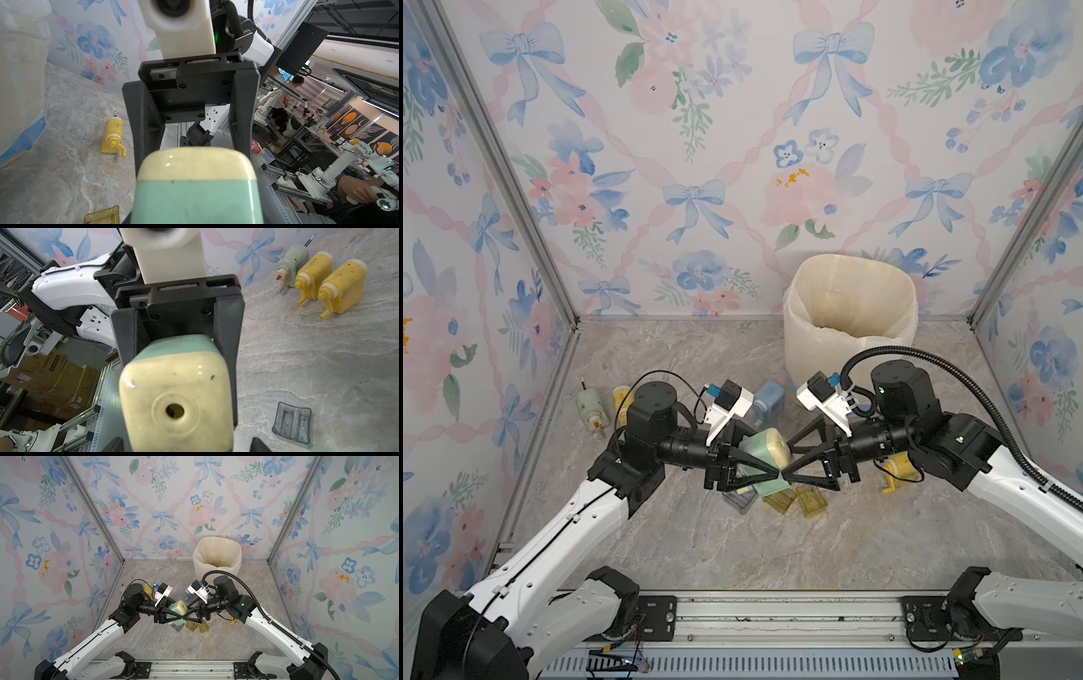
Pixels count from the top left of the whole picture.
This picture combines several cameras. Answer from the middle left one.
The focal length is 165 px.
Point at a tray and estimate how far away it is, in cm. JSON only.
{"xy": [293, 423], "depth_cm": 32.0}
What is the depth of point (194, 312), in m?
0.123
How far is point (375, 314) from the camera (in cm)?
33.4
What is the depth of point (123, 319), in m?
0.113
